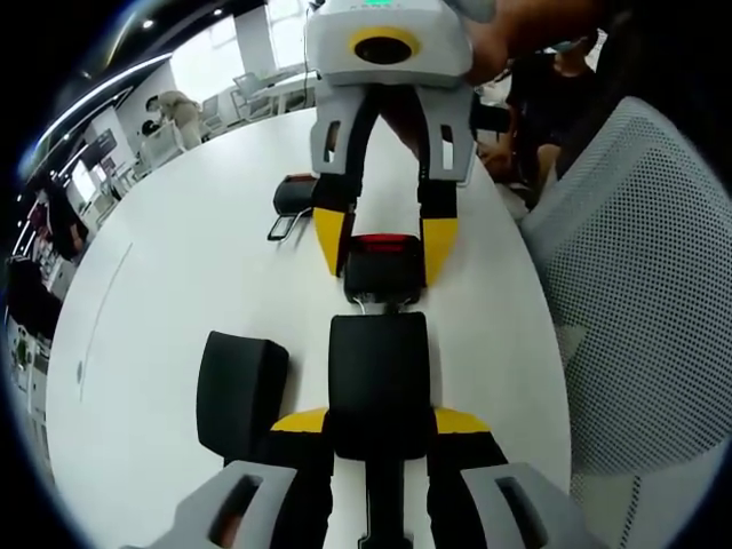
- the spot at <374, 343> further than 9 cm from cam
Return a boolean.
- true
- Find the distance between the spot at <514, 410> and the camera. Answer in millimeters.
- 121 mm
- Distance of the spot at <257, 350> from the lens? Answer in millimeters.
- 122 mm
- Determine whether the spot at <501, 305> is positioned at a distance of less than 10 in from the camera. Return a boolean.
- true
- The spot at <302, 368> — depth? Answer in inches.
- 5.7 in
